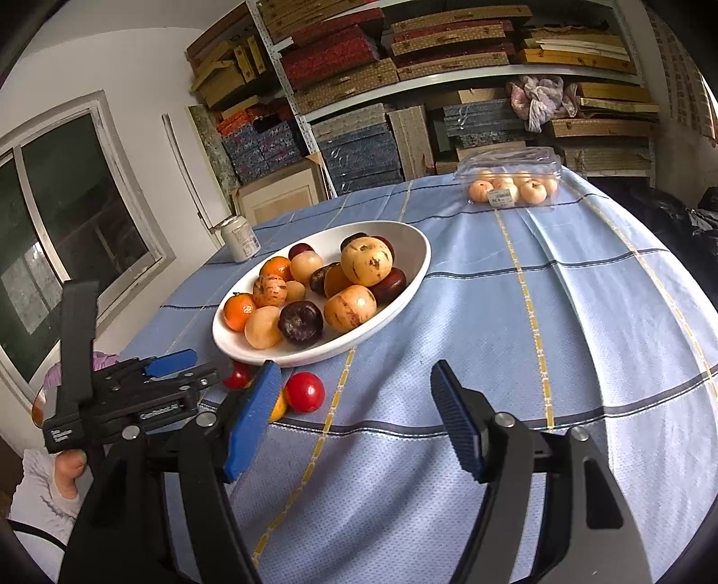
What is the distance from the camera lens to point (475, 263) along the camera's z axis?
0.278 m

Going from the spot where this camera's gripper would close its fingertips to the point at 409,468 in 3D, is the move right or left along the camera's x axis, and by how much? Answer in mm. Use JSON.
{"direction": "right", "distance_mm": 31}

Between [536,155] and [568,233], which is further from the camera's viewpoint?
[536,155]

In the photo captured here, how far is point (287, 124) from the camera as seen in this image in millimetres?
1318

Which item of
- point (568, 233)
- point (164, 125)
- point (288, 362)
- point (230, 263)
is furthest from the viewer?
point (164, 125)

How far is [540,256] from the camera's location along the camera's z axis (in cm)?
24.6

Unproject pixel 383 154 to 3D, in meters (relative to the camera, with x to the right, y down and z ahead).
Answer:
(0.142, -0.711, 1.262)

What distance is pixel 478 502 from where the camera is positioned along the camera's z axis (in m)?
0.106

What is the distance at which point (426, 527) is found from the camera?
0.105 m

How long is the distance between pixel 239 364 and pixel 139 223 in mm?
1473

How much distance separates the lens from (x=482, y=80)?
930 millimetres

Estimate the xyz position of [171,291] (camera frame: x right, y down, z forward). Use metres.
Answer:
(-0.969, -0.021, 1.229)

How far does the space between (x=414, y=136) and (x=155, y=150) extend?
142.0 cm

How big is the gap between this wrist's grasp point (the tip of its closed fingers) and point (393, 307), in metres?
0.088

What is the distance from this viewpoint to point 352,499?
5.14 inches

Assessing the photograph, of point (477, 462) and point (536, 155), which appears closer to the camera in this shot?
point (477, 462)

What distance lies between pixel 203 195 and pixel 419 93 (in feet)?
4.439

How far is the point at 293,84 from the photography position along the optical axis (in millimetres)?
1042

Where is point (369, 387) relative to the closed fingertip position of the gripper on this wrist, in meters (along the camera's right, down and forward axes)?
(0.010, 0.033, 0.072)

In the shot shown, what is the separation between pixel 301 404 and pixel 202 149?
1.783m

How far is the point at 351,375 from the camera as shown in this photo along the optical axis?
217 mm

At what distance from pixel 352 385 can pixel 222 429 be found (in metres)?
0.145

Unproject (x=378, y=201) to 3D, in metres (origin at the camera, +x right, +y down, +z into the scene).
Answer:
(0.051, -0.200, 0.559)

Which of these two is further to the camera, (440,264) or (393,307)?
(440,264)

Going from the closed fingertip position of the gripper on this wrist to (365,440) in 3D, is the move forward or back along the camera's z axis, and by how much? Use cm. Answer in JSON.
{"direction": "forward", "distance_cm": 3.3}

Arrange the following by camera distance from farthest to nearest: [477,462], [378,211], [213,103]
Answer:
[213,103]
[378,211]
[477,462]

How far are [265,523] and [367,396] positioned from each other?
0.120 m
